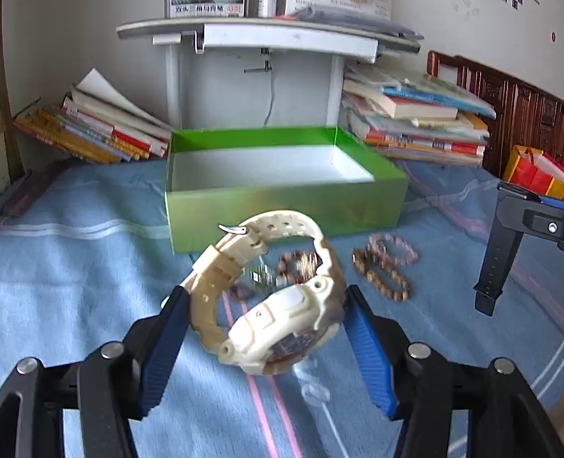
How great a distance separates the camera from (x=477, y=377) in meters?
0.068

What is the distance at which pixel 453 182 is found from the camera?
51.4 cm

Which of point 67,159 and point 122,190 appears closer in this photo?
point 122,190

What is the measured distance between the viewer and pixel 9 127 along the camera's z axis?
1.087ft

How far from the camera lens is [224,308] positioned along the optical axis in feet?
0.853

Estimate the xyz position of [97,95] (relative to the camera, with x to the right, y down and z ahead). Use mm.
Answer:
(-296, -213, 399)

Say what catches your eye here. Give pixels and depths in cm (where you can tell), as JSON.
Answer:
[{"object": "open green box", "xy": [285, 184]}, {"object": "bedsheet", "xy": [64, 295], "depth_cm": 24.0}, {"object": "cream watch", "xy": [280, 295], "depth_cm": 9.5}]

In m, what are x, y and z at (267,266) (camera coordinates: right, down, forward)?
(-0.015, 0.037, 0.310)

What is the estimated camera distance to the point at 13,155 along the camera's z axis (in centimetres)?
35.7

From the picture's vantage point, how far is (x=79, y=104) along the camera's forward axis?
385mm

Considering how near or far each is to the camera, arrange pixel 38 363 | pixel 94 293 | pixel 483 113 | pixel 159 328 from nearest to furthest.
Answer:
1. pixel 38 363
2. pixel 159 328
3. pixel 94 293
4. pixel 483 113

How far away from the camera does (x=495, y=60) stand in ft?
2.498

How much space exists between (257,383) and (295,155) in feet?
1.237

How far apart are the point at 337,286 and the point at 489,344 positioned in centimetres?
23.7

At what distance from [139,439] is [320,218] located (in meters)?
0.272

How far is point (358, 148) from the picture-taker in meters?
0.447

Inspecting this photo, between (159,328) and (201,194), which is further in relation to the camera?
(201,194)

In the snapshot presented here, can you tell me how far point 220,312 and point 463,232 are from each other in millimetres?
344
